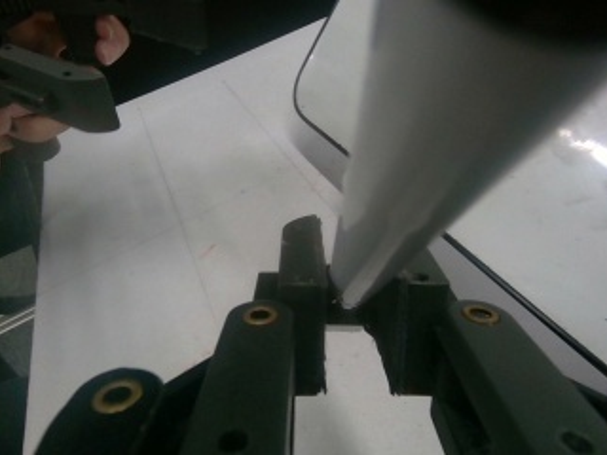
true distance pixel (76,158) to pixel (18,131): 7.0 inches
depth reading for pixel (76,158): 15.6 inches
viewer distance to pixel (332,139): 10.4 inches
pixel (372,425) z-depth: 6.7 inches
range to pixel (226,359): 2.4 inches
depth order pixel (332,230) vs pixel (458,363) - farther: pixel (332,230)
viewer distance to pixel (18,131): 9.0 inches
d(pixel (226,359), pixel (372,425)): 5.2 inches
